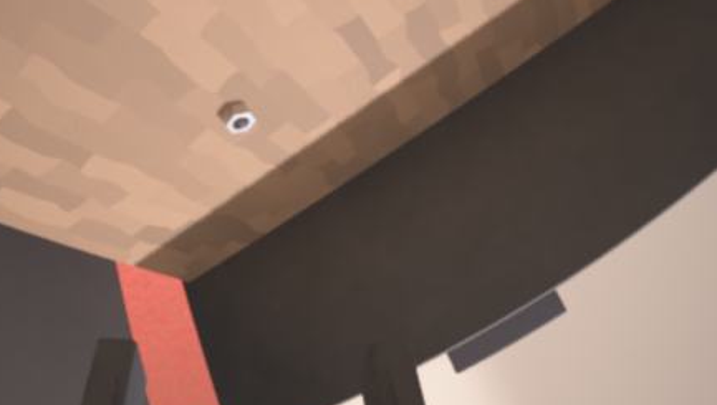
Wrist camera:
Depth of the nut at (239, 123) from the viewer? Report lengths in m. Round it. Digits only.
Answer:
0.48
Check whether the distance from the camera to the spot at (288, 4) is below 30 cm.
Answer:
No
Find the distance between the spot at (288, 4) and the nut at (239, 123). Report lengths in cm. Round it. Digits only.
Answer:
13
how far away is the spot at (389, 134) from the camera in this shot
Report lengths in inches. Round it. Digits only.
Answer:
25
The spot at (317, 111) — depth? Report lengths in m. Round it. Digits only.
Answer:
0.53
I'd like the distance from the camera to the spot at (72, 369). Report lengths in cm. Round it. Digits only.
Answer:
60
